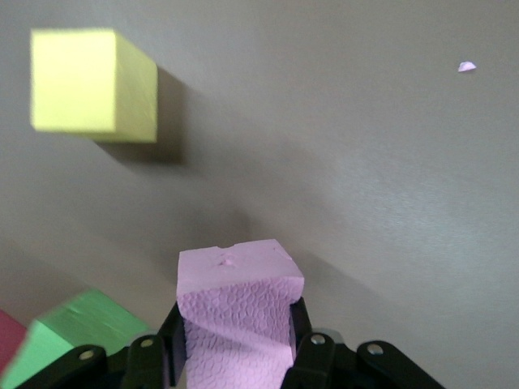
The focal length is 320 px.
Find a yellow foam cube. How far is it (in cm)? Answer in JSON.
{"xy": [94, 81], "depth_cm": 19.8}
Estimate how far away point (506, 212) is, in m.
0.222
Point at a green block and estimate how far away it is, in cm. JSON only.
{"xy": [91, 319], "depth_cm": 23.9}
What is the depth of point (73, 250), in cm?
27.1
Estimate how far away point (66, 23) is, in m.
0.260
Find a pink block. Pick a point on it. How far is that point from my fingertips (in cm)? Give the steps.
Where the fingertips would meet: pixel (240, 310), depth ≈ 16.4 cm
Pink block: pixel (237, 291), depth ≈ 13.6 cm
Ahead = object depth - fingertip depth = 13.6 - 16.4 = -2.8 cm
Right of the fingertips ≈ 0.0 cm
Down from the fingertips ≈ -1.8 cm
Total distance = sqrt(ahead^2 + right^2 + down^2) = sqrt((-2.8)^2 + 0.0^2 + (-1.8)^2) = 3.3 cm
